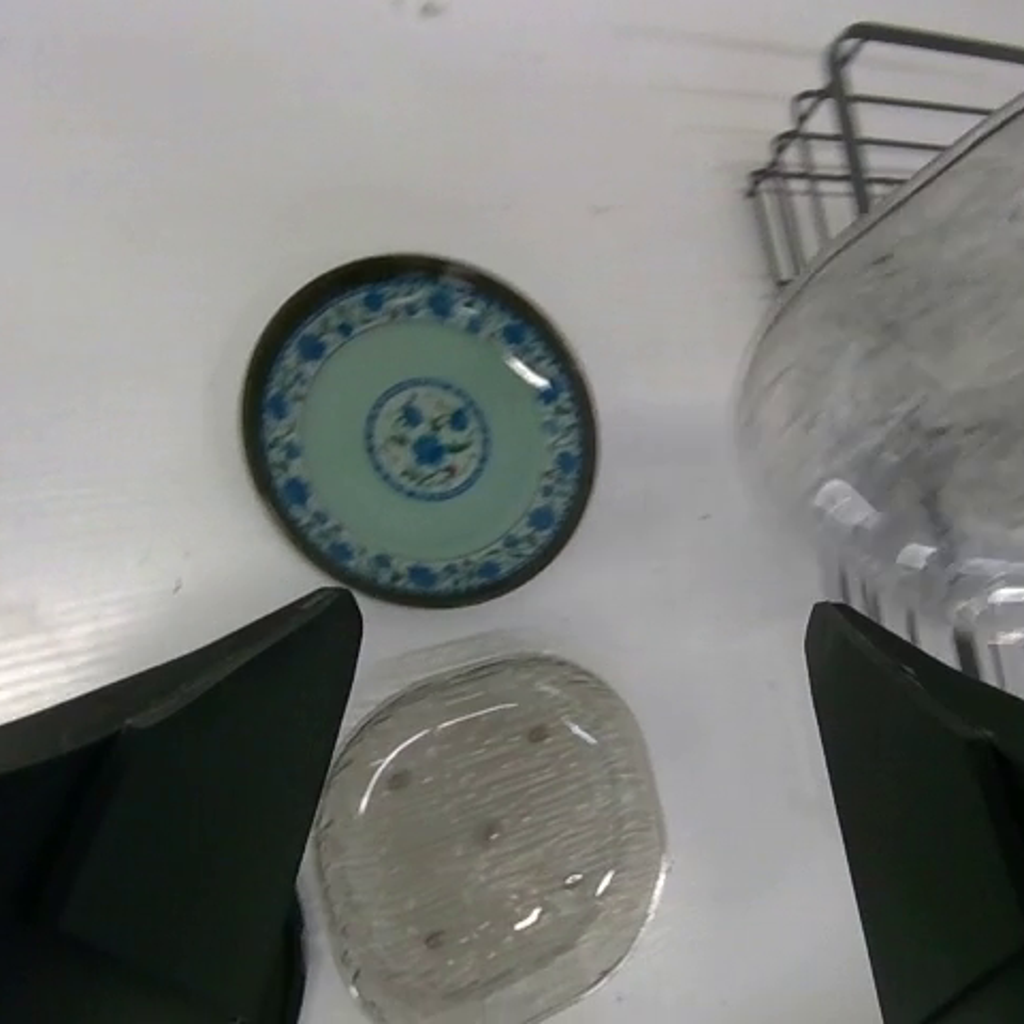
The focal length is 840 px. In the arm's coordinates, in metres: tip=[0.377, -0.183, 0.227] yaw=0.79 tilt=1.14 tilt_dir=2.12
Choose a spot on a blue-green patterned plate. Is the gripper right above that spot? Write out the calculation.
Blue-green patterned plate: pixel (421, 438)
Where the gripper would land: (351, 652)
Error right in the picture ≈ 0.022 m
Error up in the picture ≈ 0.091 m
Picture right, in the arm's axes = (cos(yaw), sin(yaw)) = (cos(0.79), sin(0.79)) = (0.704, 0.710)
Picture up, in the arm's axes = (-sin(yaw), cos(yaw)) = (-0.710, 0.704)
Move = error right * picture right + error up * picture up = 0.022 * (0.704, 0.710) + 0.091 * (-0.710, 0.704) = (-0.049, 0.080) m
Goal = tip + move = (0.377, -0.183) + (-0.049, 0.080) = (0.328, -0.103) m
Length of the move = sqrt((-0.049)^2 + 0.080^2) = 0.094 m
Lined up (within 0.02 m)? 0.094 >= 0.02, so no
